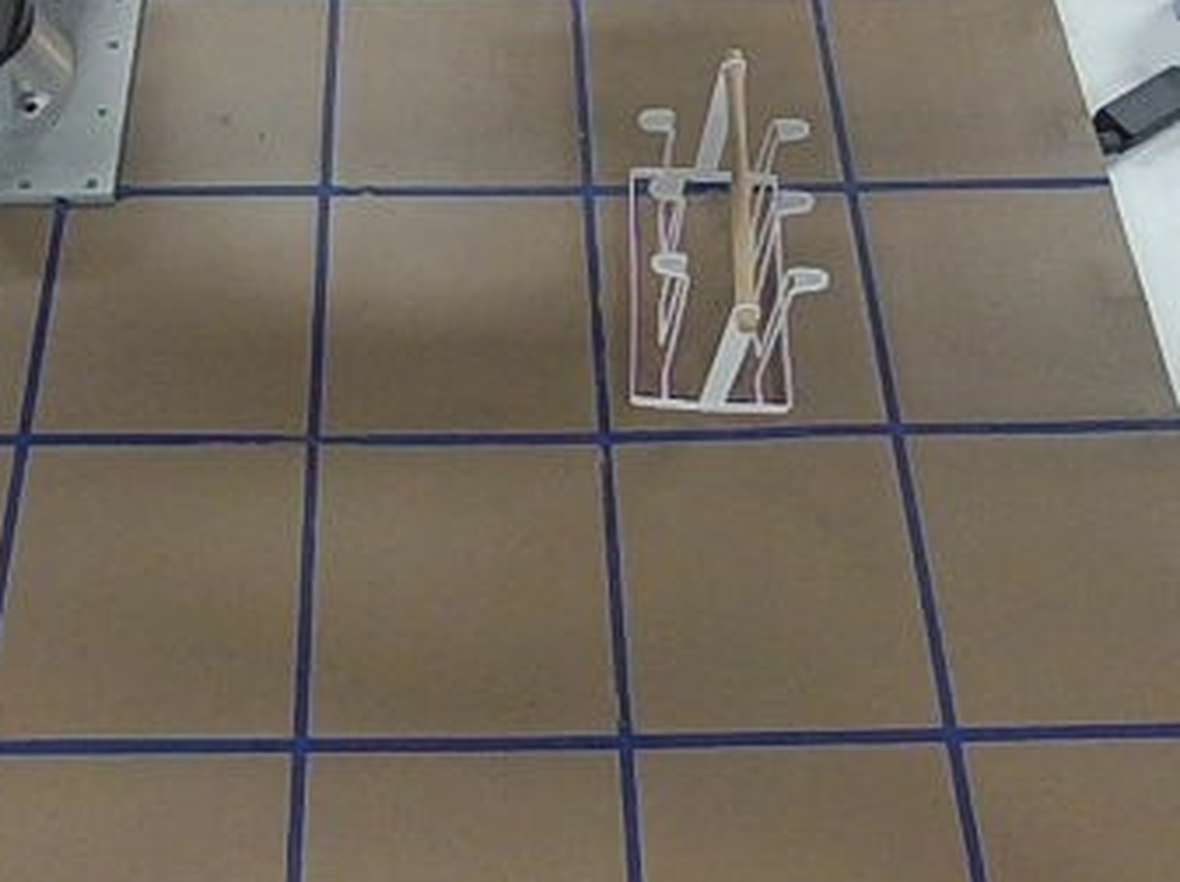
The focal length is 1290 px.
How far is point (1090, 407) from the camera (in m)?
1.067
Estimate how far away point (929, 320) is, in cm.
111.0
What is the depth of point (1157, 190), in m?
1.265
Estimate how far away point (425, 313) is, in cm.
112.3
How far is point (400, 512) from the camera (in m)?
1.031
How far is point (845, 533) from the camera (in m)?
1.022
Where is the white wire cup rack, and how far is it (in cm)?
(705, 236), 114.6 cm
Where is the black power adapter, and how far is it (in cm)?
(1118, 124), 127.9 cm
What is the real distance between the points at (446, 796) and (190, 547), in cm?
27.2
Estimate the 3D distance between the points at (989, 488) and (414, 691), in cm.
48.4
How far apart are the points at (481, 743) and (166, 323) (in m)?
0.436
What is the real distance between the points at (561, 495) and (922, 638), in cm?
29.1
